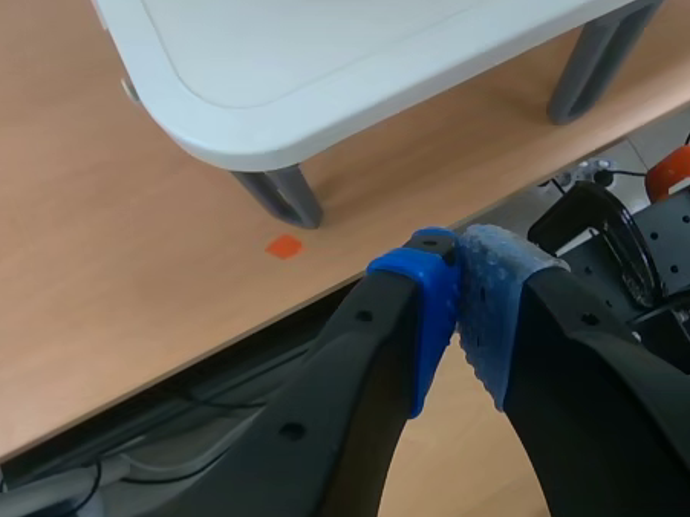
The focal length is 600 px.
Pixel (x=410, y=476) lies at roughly 459mm from the camera.
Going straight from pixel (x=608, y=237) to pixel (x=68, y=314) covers 436mm.
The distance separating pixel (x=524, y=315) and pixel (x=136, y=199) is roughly 470mm.
